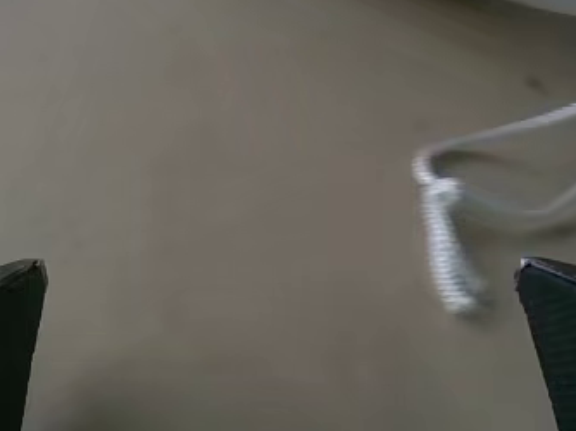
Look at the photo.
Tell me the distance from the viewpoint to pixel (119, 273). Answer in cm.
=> That's 12.2cm.
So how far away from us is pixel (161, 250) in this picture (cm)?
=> 12.9cm, roughly.
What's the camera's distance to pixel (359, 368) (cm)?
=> I'd say 12.4cm.
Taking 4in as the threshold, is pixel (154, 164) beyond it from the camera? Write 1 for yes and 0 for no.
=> 1
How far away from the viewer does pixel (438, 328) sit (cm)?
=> 13.8cm, roughly.
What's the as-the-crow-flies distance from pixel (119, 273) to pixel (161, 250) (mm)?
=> About 10mm, straight-line.
